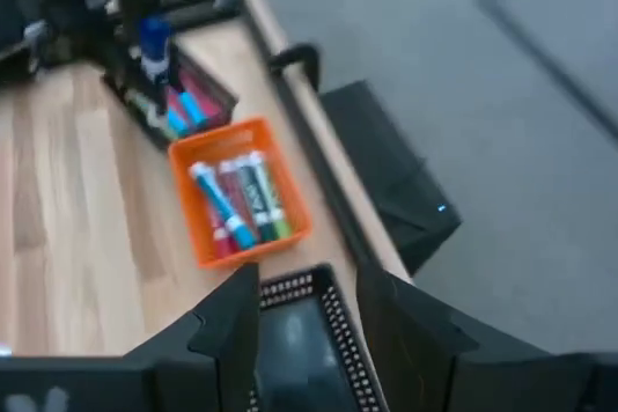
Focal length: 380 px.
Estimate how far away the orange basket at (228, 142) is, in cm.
39.4
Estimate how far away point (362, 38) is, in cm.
175.9
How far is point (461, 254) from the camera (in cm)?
124.2
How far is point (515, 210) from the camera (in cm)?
130.3
